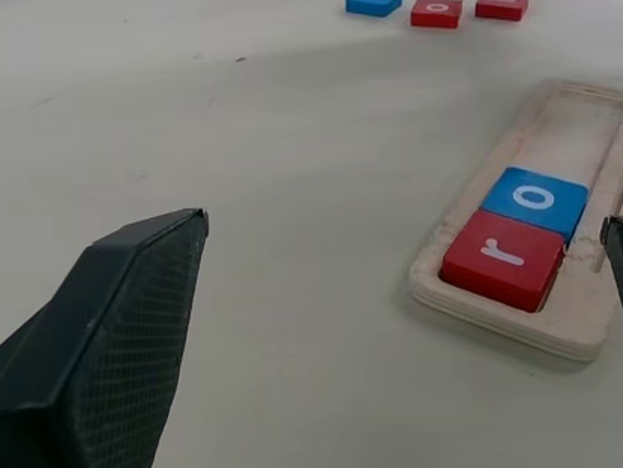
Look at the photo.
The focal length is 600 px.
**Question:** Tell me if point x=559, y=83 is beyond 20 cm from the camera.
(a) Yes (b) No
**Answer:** a

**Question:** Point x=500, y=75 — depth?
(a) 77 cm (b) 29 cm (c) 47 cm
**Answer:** b

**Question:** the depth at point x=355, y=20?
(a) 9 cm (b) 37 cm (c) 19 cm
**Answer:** b

